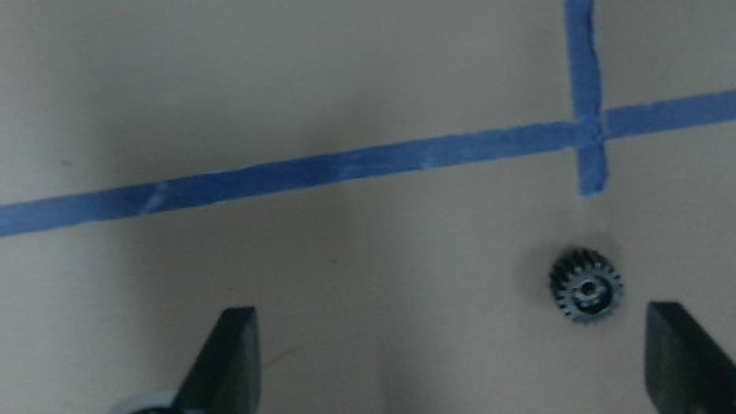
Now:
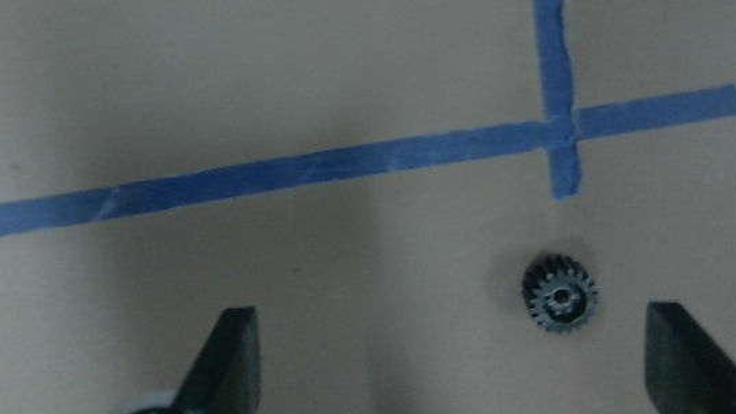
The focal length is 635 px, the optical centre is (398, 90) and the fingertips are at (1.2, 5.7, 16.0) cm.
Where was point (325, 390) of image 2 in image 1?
[357, 378]
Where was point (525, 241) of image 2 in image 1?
[553, 236]
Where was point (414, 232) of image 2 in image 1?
[447, 227]
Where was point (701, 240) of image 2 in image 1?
[722, 236]
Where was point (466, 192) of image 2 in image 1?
[497, 189]
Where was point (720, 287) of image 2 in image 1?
out of view
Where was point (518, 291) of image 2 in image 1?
[546, 283]
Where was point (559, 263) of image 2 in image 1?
[587, 257]
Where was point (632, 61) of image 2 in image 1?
[658, 64]
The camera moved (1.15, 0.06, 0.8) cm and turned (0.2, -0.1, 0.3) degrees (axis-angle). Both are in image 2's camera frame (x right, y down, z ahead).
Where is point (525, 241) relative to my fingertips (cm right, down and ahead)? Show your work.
In image 1: (553, 236)
Lens distortion: small
Corrected for the turn = (553, 236) rotated by (-0.2, 0.1, -0.3) degrees = (555, 238)
Parallax in x = 555 - 525 = 30 px
Pixels from centre = 555 - 398 = 157 px
Depth = (focal length · move right - pixels from centre · move ahead) / parallax = (635 · 1.15 - 157 · 0.8) / 30 = (730.25 - 125.6) / 30 = 604.65 / 30 = 20.2 cm
Right of the camera = (x - centre x) · depth / focal length = (525 - 398) · 20.2 / 635 = 4.0 cm
Down from the camera = (y - centre y) · depth / focal length = (241 - 90) · 20.2 / 635 = 4.8 cm
Offset = (right, down, depth) - fingertips = (4.0, 4.8, 20.2) - (1.2, 5.7, 16.0) = (2.8, -0.9, 4.2) cm
Between the fingers? no
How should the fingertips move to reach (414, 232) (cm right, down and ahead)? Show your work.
In image 1: (447, 227)
Lens distortion: small
Corrected for the turn = (447, 227) rotated by (-0.2, 0.1, -0.3) degrees = (449, 229)
Parallax in x = 449 - 414 = 35 px
Pixels from centre = 449 - 398 = 51 px
Depth = (focal length · move right - pixels from centre · move ahead) / parallax = (635 · 1.15 - 51 · 0.8) / 35 = (730.25 - 40.8) / 35 = 689.45 / 35 = 19.7 cm
Right of the camera = (x - centre x) · depth / focal length = (414 - 398) · 19.7 / 635 = 0.5 cm
Down from the camera = (y - centre y) · depth / focal length = (232 - 90) · 19.7 / 635 = 4.4 cm
Offset = (right, down, depth) - fingertips = (0.5, 4.4, 19.7) - (1.2, 5.7, 16.0) = (-0.7, -1.3, 3.7) cm
Between the fingers? no
